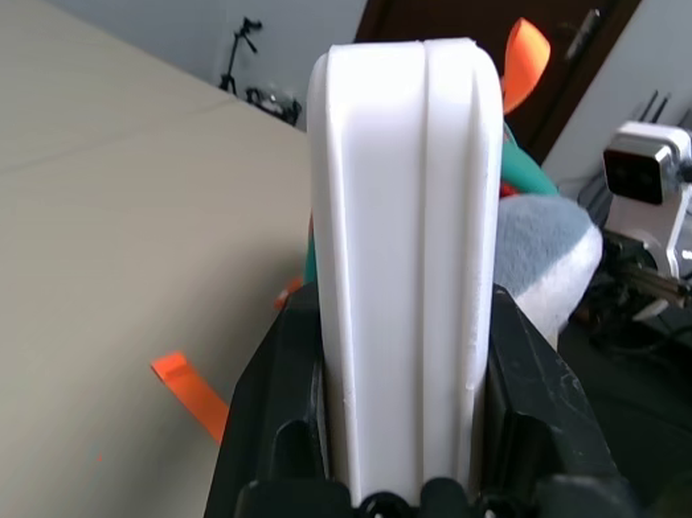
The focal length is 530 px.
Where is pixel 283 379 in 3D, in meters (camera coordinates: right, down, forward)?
(-0.010, 0.020, 0.084)

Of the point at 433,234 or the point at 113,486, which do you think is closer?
the point at 433,234

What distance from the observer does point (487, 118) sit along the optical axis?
0.075 meters

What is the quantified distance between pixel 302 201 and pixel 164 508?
450mm

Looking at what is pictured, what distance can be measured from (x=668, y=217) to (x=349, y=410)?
1.137ft

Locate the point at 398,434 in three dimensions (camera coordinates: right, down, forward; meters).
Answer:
(0.009, 0.031, 0.091)

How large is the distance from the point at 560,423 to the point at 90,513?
30.8 cm

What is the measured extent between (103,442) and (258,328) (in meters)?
0.168

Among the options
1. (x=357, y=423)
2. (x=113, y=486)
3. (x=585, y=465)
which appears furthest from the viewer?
(x=113, y=486)

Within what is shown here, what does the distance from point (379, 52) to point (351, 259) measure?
32 mm

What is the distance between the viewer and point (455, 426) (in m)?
0.088

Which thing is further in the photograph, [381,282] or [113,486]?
[113,486]

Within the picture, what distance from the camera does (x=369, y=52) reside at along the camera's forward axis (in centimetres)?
7.9

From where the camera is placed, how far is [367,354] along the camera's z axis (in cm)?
8.6

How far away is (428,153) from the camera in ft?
0.249

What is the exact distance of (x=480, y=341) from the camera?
84 millimetres

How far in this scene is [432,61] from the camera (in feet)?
0.250

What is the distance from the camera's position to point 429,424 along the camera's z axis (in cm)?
8.9

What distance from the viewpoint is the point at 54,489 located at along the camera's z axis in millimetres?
296

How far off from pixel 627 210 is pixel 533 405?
34.8 centimetres

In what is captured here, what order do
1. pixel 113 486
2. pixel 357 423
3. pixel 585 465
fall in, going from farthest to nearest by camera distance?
1. pixel 113 486
2. pixel 357 423
3. pixel 585 465

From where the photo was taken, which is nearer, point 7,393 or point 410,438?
point 410,438

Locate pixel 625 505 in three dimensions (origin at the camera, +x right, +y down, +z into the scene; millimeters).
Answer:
(34, 30, 61)
